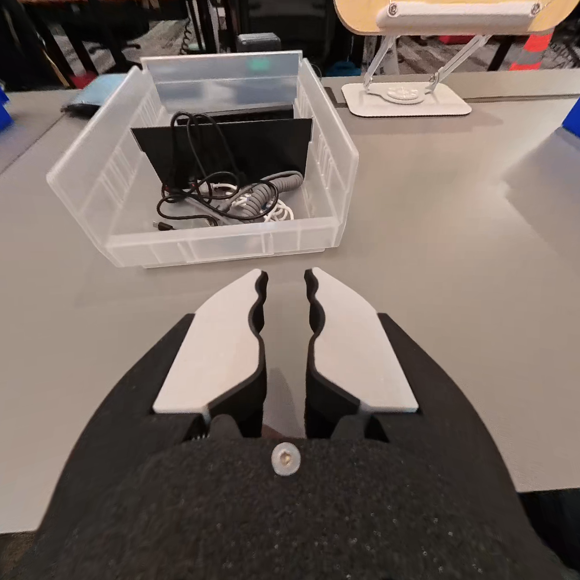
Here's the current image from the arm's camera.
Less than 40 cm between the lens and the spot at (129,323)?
Yes.
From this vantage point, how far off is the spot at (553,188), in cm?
31.7 cm.
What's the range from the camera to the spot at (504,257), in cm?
25.2 cm.
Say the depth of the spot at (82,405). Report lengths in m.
0.177 m.
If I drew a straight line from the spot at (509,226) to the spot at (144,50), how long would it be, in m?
4.473 m.
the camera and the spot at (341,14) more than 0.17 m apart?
Yes.
